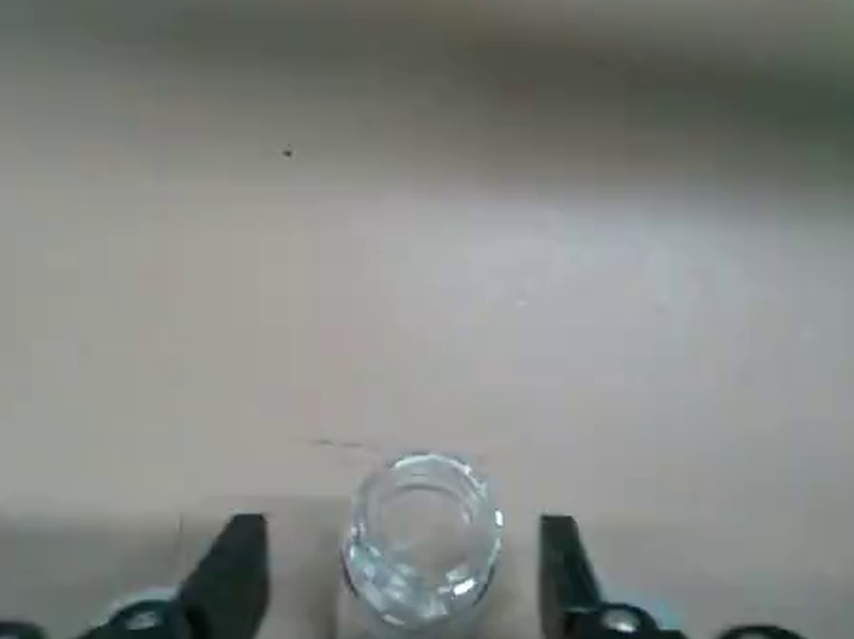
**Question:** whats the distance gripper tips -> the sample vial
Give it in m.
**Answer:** 0.009

